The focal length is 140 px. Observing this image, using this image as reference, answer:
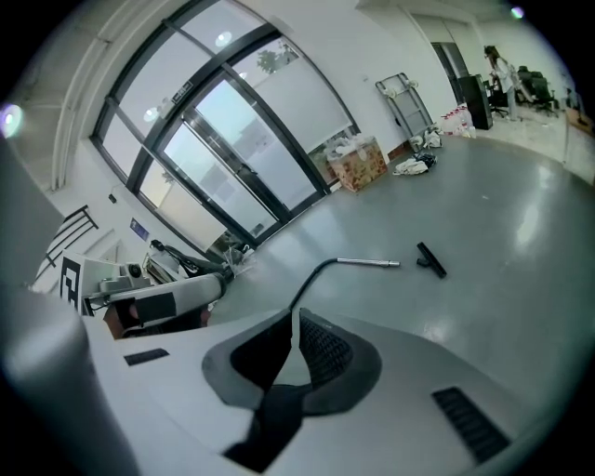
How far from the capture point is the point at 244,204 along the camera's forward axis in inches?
83.42

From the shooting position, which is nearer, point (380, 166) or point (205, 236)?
point (380, 166)

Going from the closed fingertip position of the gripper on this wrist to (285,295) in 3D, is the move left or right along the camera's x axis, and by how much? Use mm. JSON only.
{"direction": "left", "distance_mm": 92}

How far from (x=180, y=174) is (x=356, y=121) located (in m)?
2.770

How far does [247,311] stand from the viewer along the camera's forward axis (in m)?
1.475

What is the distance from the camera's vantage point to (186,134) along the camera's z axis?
1423 mm

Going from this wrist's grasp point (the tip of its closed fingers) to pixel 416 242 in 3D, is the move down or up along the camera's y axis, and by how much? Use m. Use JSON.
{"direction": "up", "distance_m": 0.046}

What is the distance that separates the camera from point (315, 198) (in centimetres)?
225.6

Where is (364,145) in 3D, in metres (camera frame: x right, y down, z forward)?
(0.875, -1.216, 1.485)

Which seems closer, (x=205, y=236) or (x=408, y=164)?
(x=408, y=164)

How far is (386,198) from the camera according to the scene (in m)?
1.361

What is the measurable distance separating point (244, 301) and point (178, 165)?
221.6 centimetres

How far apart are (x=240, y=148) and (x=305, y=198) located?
1.245 metres

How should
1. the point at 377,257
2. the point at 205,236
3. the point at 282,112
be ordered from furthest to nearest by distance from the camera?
1. the point at 205,236
2. the point at 282,112
3. the point at 377,257

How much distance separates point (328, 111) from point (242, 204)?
1.948 meters

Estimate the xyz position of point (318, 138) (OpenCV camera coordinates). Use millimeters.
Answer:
(333, -1518, 1812)

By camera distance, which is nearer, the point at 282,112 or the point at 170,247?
the point at 282,112

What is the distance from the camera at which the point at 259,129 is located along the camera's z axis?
1615 millimetres

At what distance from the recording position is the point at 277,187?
2.082 metres

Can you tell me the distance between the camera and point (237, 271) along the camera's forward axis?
2176 millimetres

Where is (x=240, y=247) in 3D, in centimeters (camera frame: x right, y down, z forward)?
(-101.6, 12.1, 247.5)

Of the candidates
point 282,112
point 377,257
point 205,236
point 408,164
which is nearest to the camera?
point 377,257

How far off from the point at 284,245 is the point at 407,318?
1.626 m

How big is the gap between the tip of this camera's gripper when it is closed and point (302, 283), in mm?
1256

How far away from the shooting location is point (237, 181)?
1.927 m

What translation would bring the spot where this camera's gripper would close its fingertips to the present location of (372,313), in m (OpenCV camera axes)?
(0.487, 0.403, 0.659)

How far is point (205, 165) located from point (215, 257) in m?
1.623
